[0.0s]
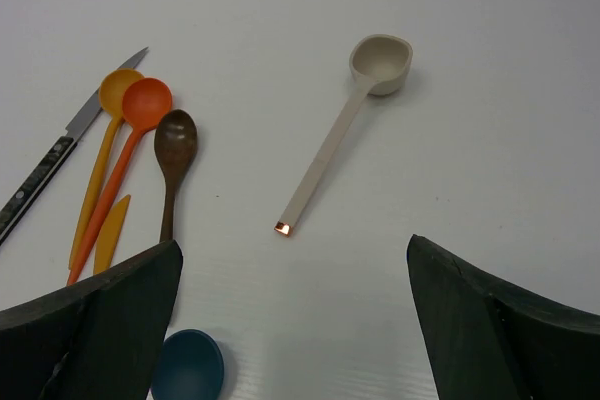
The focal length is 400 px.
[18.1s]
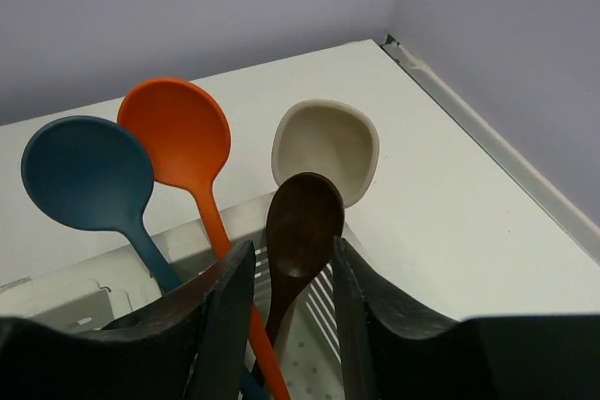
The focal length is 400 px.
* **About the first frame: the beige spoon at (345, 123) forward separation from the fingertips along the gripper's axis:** 14.6 centimeters
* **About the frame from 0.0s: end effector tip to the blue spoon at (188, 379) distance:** 11.3 centimeters
